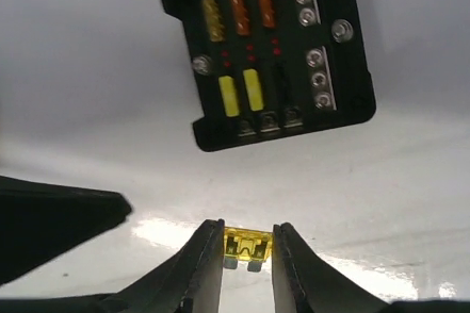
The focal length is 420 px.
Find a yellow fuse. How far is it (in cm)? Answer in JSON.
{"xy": [250, 77], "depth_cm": 19.1}
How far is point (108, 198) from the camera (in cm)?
17.1
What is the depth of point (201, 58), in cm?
20.1
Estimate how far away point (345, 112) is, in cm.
19.0
